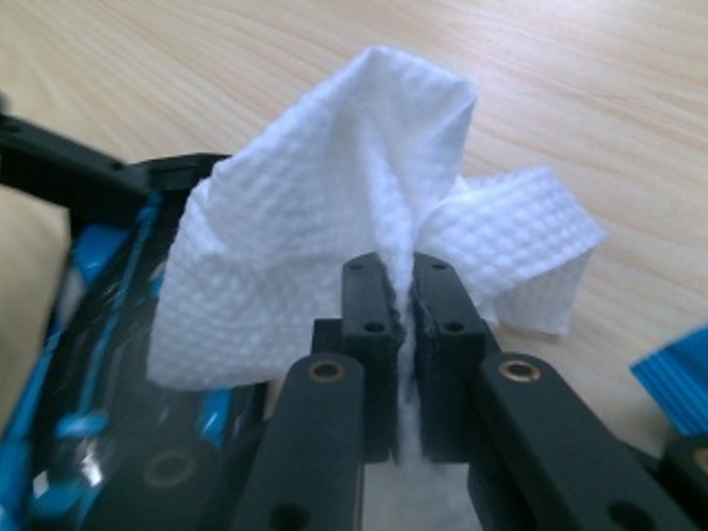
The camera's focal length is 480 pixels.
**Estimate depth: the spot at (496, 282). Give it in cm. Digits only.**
9.4

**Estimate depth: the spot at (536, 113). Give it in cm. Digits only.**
19.4

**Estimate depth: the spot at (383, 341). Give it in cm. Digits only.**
6.9

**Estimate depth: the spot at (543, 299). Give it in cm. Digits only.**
11.3

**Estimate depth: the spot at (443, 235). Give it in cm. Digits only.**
9.4

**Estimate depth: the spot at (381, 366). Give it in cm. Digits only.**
7.0

